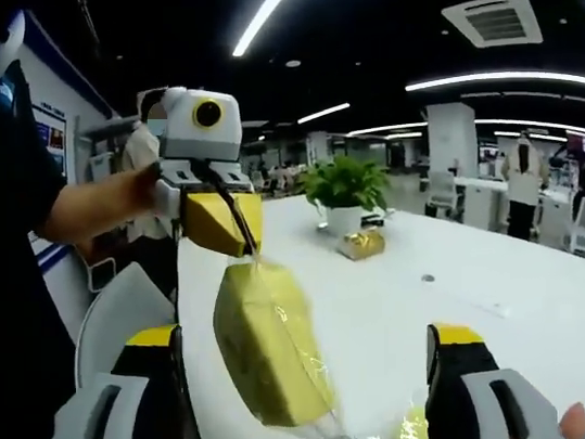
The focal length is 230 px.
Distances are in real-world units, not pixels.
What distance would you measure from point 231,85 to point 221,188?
4411 mm

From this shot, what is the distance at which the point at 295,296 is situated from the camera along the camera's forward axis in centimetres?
10.5

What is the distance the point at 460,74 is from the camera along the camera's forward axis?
234.2 centimetres

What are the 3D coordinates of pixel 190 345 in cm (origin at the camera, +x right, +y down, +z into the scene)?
(-20.8, 24.8, 37.7)

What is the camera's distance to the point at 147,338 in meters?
0.080

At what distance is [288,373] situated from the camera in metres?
0.079

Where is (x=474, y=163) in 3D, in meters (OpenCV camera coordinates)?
(4.138, -1.357, 3.920)

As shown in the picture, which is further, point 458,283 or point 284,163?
point 284,163

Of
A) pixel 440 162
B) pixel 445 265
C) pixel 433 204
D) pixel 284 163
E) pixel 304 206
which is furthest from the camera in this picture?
pixel 284 163

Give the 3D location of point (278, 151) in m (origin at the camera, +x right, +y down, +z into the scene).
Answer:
(-0.356, -1.686, 5.486)

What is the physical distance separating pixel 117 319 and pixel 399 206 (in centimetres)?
474.8

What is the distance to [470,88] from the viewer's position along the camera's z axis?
309.2cm

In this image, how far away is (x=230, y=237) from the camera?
107mm

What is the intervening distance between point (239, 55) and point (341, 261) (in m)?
2.951

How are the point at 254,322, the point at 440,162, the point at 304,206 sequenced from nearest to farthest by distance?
the point at 254,322, the point at 304,206, the point at 440,162

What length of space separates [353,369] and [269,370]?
11.69 inches

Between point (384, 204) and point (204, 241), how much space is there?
2.828 ft

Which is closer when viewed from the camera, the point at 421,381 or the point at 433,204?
the point at 421,381

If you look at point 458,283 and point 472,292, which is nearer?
point 472,292

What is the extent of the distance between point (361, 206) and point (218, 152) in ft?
2.347

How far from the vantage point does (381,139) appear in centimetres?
513.6

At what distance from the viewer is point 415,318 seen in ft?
1.264

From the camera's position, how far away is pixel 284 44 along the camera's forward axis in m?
2.566
